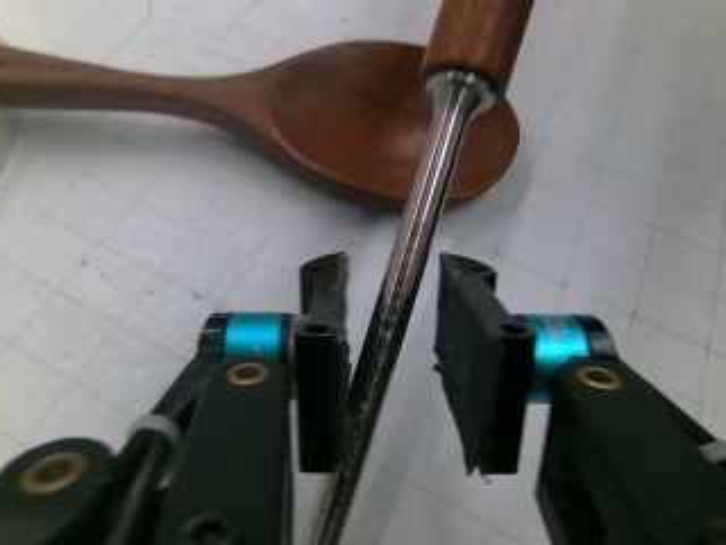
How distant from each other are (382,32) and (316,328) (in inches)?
7.30

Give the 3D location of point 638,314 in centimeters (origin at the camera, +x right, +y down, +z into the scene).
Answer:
(8.9, 1.4, 16.2)

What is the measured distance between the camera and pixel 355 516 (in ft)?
0.42

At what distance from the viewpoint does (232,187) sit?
0.17m

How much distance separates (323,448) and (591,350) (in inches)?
1.81

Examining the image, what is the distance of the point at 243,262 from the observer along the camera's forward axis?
0.523 feet

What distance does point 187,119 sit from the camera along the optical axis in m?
0.19

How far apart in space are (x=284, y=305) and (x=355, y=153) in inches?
2.25

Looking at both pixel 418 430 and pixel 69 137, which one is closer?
pixel 418 430

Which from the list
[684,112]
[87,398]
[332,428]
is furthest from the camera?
[684,112]

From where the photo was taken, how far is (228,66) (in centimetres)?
20.3

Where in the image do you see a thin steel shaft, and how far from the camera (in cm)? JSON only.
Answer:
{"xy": [439, 171], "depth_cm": 10.8}

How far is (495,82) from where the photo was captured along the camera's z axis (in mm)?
112

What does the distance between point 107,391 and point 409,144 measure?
0.416ft

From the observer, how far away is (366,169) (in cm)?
16.5

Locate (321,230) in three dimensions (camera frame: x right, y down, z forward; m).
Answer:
(-0.015, -0.014, 0.168)

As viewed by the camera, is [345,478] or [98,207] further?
[98,207]

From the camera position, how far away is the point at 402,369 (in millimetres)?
146
